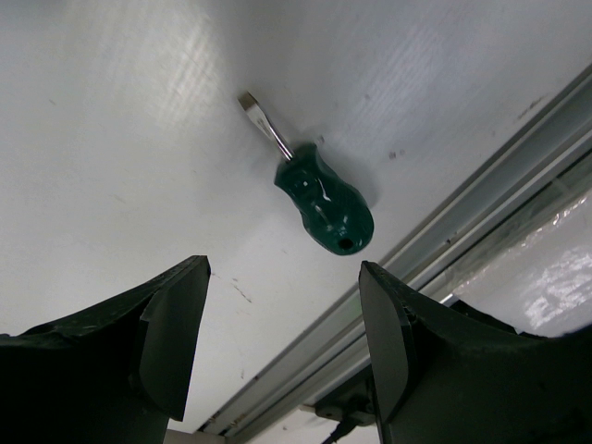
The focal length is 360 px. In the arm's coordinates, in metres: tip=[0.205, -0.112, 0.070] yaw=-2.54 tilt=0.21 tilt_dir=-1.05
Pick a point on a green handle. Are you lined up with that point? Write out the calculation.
Green handle: pixel (338, 221)
Going straight down, the gripper lands at: (284, 183)
Error right in the picture ≈ 0.027 m
Error up in the picture ≈ -0.001 m
Picture right, in the arm's axes = (cos(yaw), sin(yaw)) = (cos(-2.54), sin(-2.54)) = (-0.824, -0.566)
Picture up, in the arm's axes = (-sin(yaw), cos(yaw)) = (0.566, -0.824)
Move = error right × picture right + error up × picture up = 0.027 × (-0.824, -0.566) + (-0.001) × (0.566, -0.824) = (-0.023, -0.014) m
Target = tip + move = (0.205, -0.112) + (-0.023, -0.014) = (0.182, -0.126) m
Length of the move = √((-0.023)² + (-0.014)²) = 0.027 m
Lined up (within 0.02 m)? 0.027 ≥ 0.02, so no
